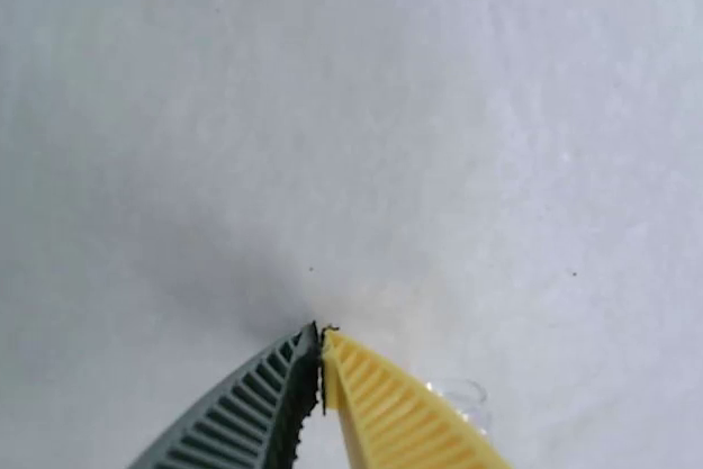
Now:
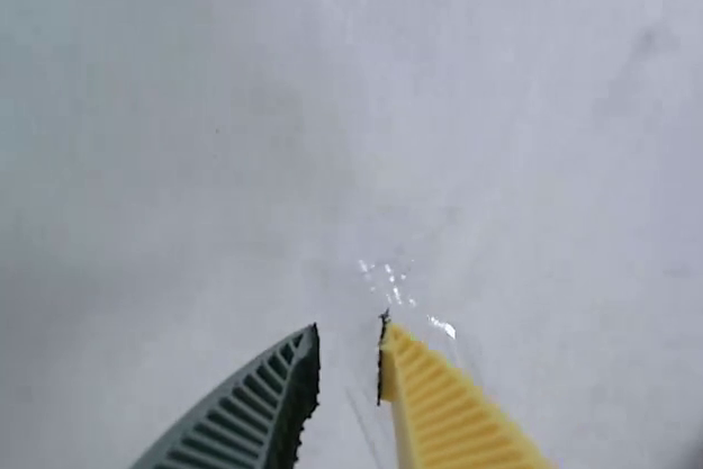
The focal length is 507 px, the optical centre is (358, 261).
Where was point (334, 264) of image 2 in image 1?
hidden
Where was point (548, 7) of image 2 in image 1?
out of view
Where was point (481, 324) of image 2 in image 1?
out of view
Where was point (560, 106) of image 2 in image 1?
out of view
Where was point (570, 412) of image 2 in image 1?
out of view
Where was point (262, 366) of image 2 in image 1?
on the gripper
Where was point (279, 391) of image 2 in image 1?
on the gripper
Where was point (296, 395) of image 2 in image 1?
on the gripper
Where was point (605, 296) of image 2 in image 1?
out of view
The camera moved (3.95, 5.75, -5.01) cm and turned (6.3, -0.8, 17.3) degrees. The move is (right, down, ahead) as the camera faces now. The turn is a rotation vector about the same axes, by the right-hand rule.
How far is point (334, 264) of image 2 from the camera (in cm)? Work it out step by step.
Match in image 1: hidden, so can't triangulate
Depth ≈ 17.5 cm
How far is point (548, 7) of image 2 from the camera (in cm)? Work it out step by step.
Match in image 1: out of view, so can't triangulate
Depth ≈ 18.9 cm
